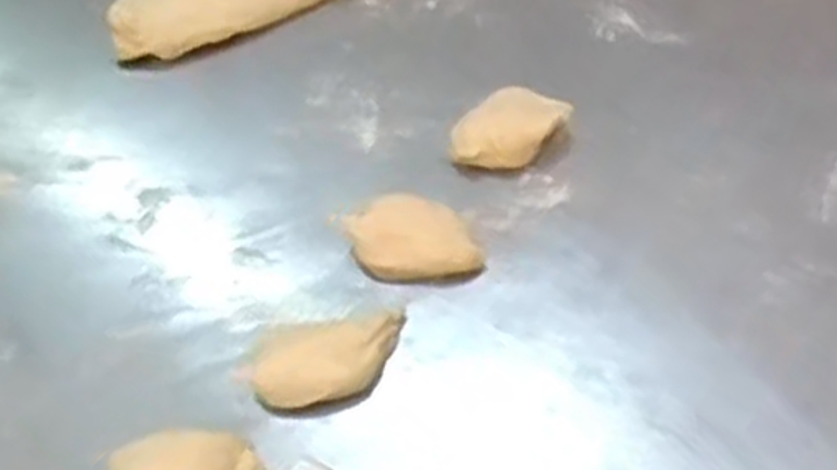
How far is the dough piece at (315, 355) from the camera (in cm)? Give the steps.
Endpoints: (244, 370), (396, 346)
Actual size ≈ 7.8 cm
Size in pixels = √((396 − 244)² + (370 − 346)²) = 154 px
Focal length ≈ 1170 px
Depth = focal length × actual size / size in pixels = 1170 × 7.8 / 154 = 59.3 cm
